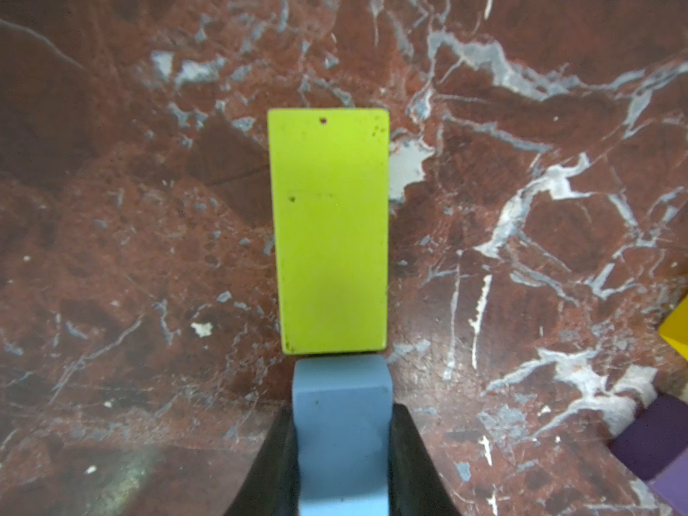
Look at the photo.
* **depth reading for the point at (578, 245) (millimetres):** 95
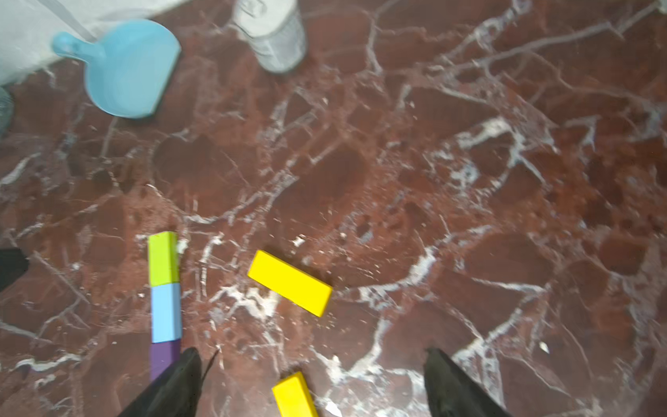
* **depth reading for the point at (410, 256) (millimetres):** 285
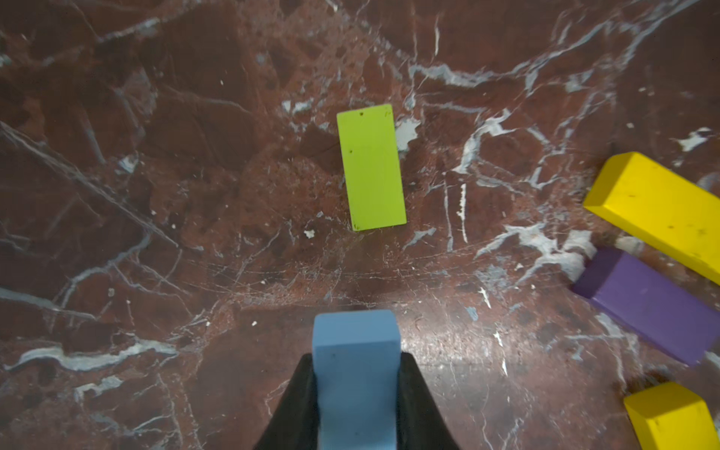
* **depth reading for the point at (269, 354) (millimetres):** 160
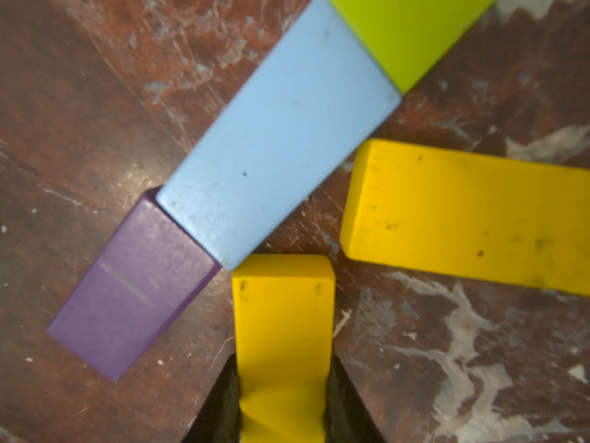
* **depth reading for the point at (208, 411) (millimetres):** 62
